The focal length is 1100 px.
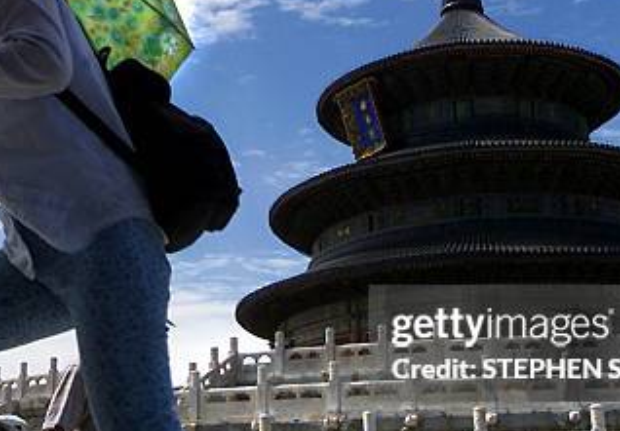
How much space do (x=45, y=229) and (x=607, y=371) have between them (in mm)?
16787

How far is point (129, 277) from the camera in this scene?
229 centimetres

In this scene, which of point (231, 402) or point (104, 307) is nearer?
point (104, 307)

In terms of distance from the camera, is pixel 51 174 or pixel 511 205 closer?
pixel 51 174

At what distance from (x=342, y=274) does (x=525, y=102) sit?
832cm

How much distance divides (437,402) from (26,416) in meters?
8.75

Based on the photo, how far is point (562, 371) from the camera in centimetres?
1740

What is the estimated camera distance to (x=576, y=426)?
15497 millimetres

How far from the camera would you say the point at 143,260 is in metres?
2.32

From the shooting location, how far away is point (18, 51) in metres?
2.28

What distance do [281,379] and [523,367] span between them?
12.7 feet

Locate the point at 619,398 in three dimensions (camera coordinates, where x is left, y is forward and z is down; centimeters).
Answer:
(-459, 1662, 272)

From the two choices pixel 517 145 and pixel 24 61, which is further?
pixel 517 145

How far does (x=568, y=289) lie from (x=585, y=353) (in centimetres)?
894

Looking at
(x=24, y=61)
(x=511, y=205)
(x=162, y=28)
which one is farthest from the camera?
(x=511, y=205)

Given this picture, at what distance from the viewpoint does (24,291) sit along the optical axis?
2.51 meters

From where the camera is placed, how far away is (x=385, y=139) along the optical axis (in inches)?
1227

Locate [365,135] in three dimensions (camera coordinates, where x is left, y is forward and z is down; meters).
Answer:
(-1.58, 31.52, -2.28)

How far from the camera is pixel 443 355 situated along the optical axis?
17445mm

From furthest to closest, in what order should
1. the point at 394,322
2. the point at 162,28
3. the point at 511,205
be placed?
the point at 511,205
the point at 394,322
the point at 162,28

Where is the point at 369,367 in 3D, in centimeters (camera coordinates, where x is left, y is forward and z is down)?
(-96, 1790, 246)

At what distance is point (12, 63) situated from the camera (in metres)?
2.27

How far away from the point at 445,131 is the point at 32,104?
29103 millimetres
